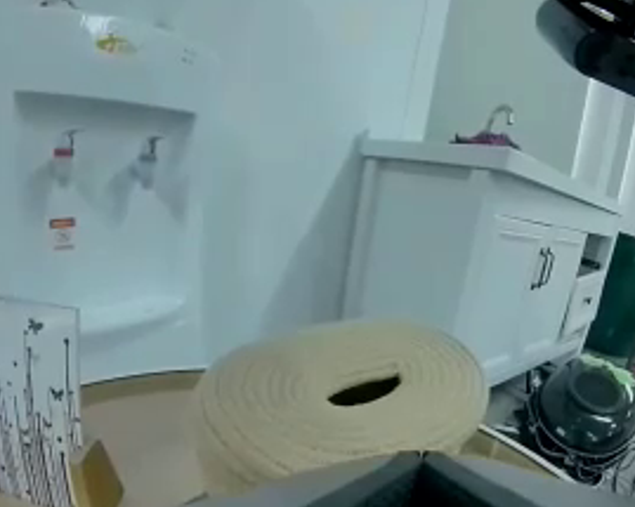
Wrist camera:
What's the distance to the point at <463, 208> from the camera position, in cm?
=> 71.4 cm
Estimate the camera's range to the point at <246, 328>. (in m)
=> 1.023 m
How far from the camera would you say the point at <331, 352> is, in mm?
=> 266 mm
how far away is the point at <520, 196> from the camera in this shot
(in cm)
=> 71.9 cm
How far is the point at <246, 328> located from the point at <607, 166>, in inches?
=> 91.7 in
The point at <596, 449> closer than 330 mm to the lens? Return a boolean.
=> False
